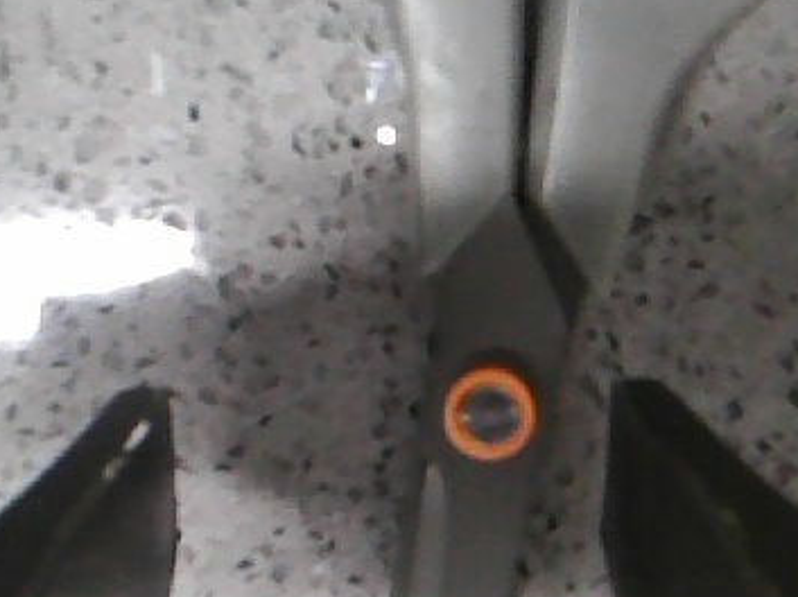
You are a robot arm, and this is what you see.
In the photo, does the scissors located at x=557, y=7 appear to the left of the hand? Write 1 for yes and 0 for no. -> 0
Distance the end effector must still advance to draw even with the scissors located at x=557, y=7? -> Approximately 0.017 m.
